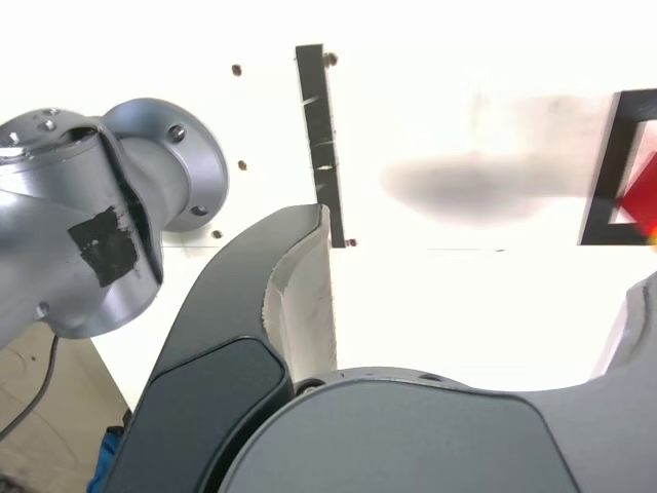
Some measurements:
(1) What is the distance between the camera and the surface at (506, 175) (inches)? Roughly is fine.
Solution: ~11 in
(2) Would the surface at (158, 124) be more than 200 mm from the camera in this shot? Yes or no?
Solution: yes
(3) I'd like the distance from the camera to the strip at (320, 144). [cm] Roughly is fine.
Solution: ~28 cm
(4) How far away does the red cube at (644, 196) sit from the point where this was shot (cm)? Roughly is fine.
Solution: ~25 cm
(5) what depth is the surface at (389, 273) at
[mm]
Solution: ~331 mm
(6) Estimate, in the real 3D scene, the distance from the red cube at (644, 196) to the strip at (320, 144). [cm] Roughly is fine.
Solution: ~21 cm
